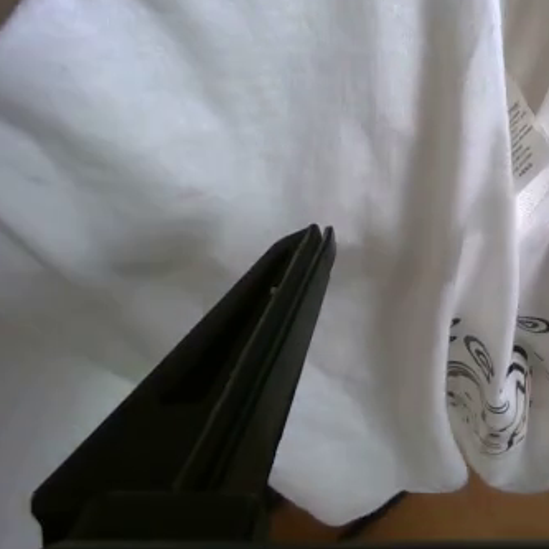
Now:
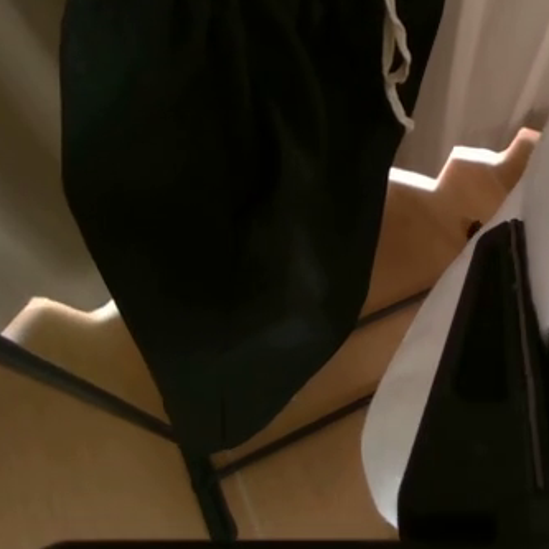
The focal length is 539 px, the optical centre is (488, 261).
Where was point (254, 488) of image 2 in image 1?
out of view
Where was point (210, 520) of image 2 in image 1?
out of view
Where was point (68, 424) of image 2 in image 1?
out of view
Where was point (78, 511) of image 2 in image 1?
out of view
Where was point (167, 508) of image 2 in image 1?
out of view
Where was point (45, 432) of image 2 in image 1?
out of view
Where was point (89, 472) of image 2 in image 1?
out of view
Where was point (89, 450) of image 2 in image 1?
out of view
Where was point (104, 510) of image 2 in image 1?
out of view
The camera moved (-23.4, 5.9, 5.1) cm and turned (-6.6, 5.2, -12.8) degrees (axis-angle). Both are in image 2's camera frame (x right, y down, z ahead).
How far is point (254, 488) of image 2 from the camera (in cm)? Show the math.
In image 1: out of view, so can't triangulate
Depth by eye ≈ 109.6 cm
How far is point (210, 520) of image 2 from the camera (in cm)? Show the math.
In image 1: out of view, so can't triangulate
Depth by eye ≈ 105.8 cm
